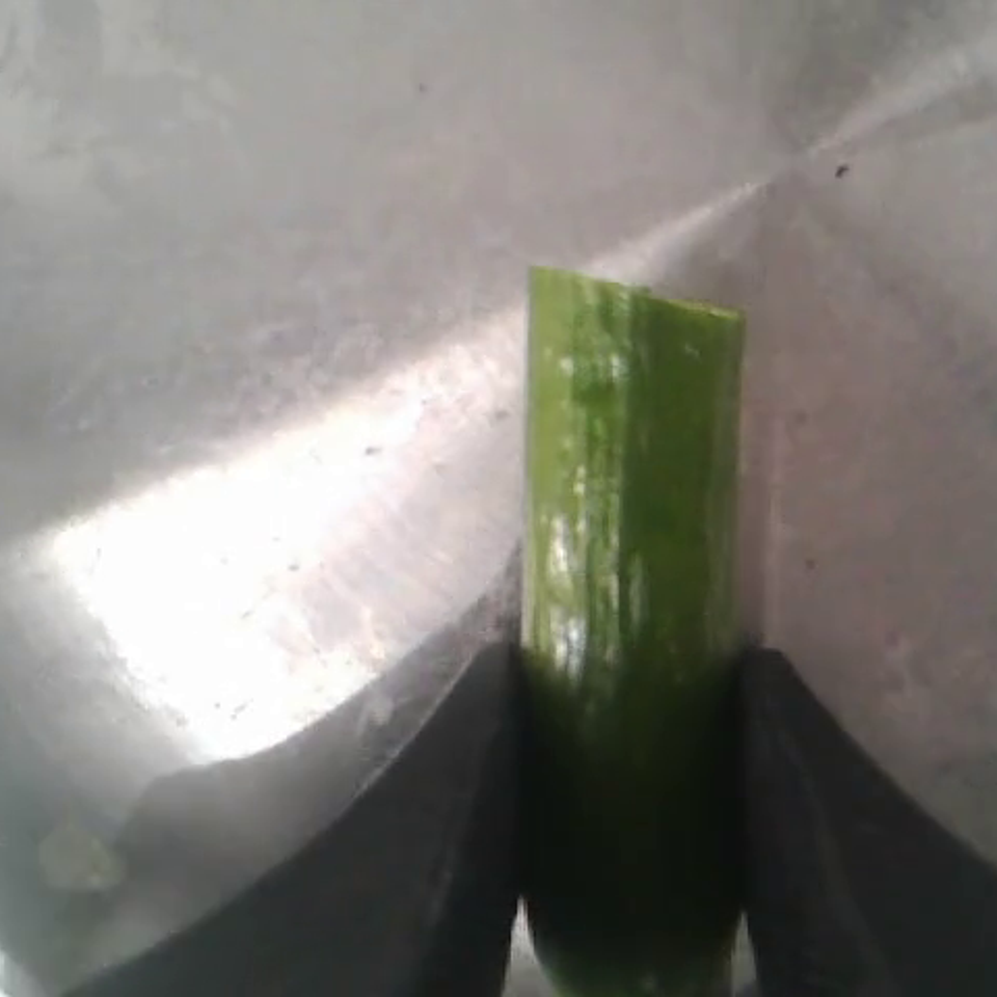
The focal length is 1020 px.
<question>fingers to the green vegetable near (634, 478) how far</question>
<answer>0.034 m</answer>
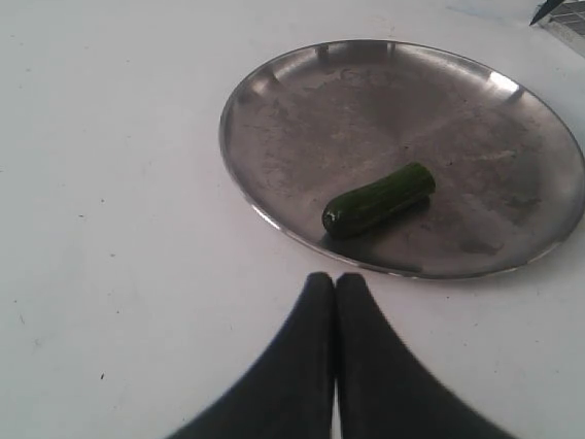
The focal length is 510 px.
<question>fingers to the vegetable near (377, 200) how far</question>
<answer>0.196 m</answer>
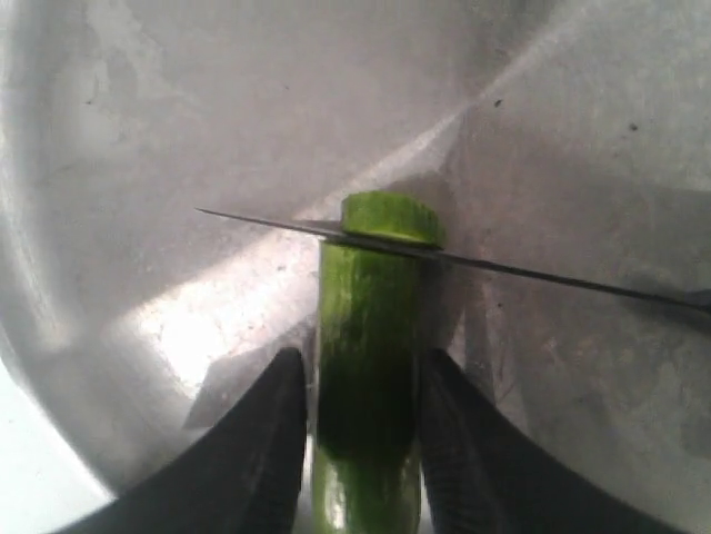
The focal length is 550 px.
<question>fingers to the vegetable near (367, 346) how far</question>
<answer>0.015 m</answer>
